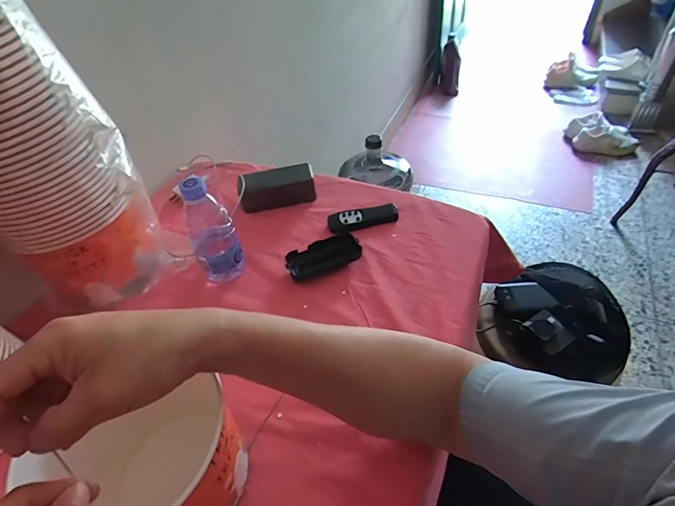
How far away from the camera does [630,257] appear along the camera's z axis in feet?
4.70

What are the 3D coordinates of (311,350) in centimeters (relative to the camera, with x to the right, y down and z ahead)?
(-2.1, 7.9, 32.3)

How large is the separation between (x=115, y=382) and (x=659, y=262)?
1.72 meters

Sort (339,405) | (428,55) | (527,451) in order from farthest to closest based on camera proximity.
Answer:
(428,55) > (339,405) > (527,451)

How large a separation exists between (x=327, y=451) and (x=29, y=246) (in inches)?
16.22

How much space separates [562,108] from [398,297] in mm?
2184

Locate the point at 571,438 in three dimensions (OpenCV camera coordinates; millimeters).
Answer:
(157, 125, 269)

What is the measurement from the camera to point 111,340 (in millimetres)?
254

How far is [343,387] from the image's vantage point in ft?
1.09

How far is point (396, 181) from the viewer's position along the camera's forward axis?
1453 millimetres

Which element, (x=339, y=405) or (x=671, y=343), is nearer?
(x=339, y=405)

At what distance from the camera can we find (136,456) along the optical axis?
15.99 inches

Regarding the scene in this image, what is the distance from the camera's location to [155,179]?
2.885 ft

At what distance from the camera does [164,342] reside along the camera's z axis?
268 millimetres

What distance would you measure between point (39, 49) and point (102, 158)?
0.384ft

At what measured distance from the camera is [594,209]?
1632 mm

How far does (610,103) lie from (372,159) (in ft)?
5.11

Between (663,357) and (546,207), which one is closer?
(663,357)

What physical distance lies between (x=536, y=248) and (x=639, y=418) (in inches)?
54.47

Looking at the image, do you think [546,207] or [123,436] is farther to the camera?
[546,207]

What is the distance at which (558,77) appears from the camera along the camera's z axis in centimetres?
224.8

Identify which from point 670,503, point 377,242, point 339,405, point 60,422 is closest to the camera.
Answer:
point 670,503

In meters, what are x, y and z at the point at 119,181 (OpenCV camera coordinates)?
(-0.276, -0.090, 0.508)
